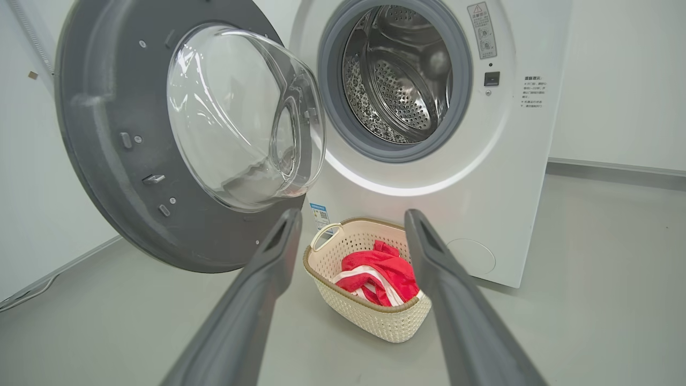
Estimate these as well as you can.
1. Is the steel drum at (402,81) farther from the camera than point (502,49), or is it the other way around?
The steel drum at (402,81).
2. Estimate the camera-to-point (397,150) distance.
About 53.6 cm.
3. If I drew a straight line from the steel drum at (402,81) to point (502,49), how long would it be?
About 43.8 cm.
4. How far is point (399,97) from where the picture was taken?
About 79.2 cm.
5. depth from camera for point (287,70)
About 38.3 cm.
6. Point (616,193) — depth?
About 73.7 cm.
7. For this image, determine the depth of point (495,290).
About 55.2 cm.
